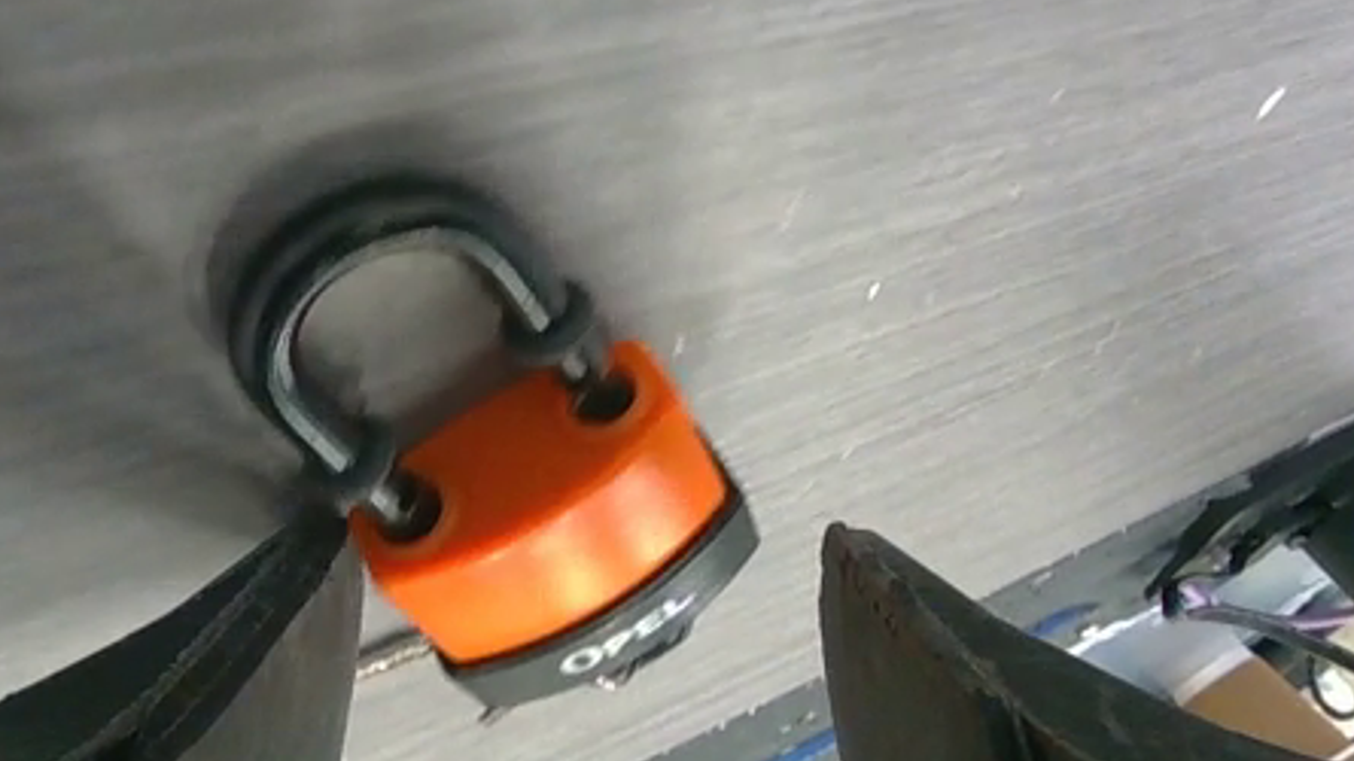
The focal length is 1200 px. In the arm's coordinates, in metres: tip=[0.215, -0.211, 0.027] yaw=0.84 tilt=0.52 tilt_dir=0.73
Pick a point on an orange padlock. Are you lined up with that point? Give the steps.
Orange padlock: pixel (555, 531)
Going straight down, the gripper lands at: (590, 542)
Gap right in the image: about -0.006 m
Gap up in the image: about 0.012 m
Image right, in the arm's axes = (cos(yaw), sin(yaw)) = (cos(0.84), sin(0.84)) = (0.667, 0.745)
Image up, in the arm's axes = (-sin(yaw), cos(yaw)) = (-0.745, 0.667)
Move = gap right * image right + gap up * image up = -0.006 * (0.667, 0.745) + 0.012 * (-0.745, 0.667) = (-0.013, 0.004) m
New position = tip + move = (0.215, -0.211) + (-0.013, 0.004) = (0.202, -0.207) m
Distance to move = sqrt((-0.013)^2 + 0.004^2) = 0.014 m
Lined up (within 0.02 m)? 0.014 < 0.02, so yes
